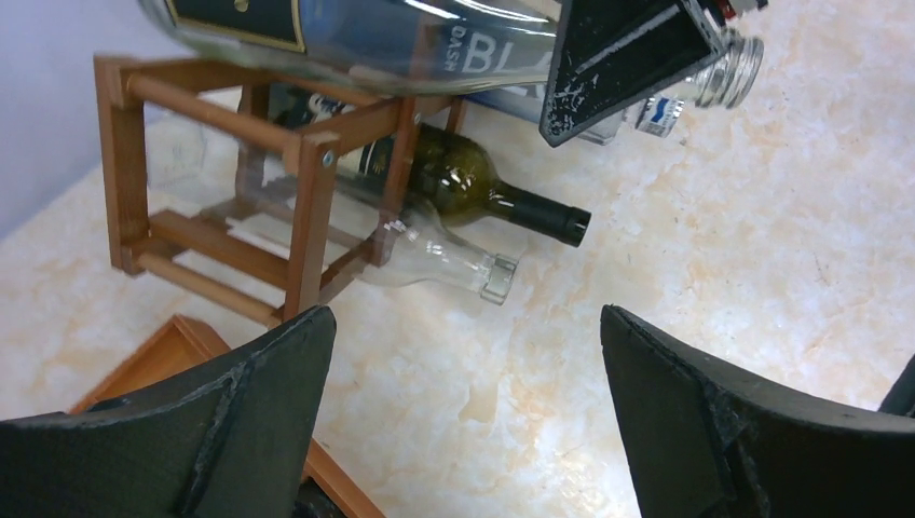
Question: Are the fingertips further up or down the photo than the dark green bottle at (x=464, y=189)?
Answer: down

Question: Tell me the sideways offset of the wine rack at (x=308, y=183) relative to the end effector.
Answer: left by 74 mm

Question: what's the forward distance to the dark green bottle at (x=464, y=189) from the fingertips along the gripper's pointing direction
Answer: around 188 mm

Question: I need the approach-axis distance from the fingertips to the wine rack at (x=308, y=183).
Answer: around 86 mm

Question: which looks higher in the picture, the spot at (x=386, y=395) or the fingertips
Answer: the fingertips

